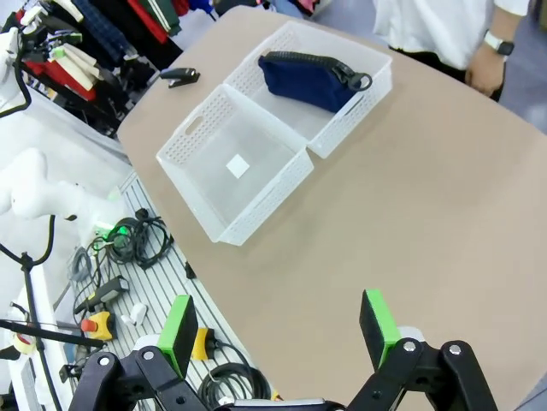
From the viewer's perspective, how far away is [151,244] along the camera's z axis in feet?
2.817

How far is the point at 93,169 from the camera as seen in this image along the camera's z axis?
6.137 feet

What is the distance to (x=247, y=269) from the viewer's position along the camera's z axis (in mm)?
528

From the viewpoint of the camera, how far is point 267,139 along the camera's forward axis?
1.994 feet

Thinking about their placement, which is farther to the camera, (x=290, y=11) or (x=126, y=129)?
(x=290, y=11)

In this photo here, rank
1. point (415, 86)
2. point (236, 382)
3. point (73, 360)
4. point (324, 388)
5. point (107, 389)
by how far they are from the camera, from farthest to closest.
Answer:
point (73, 360) > point (236, 382) > point (415, 86) > point (324, 388) > point (107, 389)

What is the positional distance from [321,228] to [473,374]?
16.47 inches

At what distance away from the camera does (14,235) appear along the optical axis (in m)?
1.507

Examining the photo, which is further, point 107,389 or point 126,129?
point 126,129

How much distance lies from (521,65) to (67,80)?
275.6cm

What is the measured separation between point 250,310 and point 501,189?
1.447ft

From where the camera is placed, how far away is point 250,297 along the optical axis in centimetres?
50.5

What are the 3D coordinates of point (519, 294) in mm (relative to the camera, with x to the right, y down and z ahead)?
(334, 112, 319)

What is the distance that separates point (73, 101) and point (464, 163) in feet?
7.466

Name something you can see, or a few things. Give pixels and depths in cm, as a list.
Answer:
- black stapler [179, 77]: 79.9 cm
- navy zippered pouch [311, 75]: 51.7 cm

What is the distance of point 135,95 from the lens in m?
2.935

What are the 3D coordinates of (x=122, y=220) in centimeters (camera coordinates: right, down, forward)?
(-47.9, 2.7, 90.7)

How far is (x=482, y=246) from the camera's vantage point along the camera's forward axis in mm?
367
